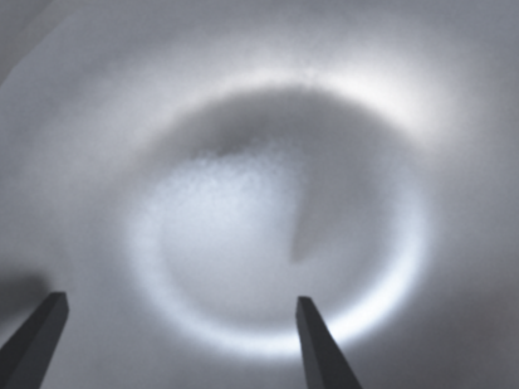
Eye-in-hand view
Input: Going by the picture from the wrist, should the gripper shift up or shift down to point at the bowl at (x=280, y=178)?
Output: up
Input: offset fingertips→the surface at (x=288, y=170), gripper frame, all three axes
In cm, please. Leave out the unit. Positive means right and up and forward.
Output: (2.8, 3.0, 1.8)
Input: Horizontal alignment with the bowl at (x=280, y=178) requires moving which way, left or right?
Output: right
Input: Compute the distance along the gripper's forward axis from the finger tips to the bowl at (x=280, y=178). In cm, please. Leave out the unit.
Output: 1.8
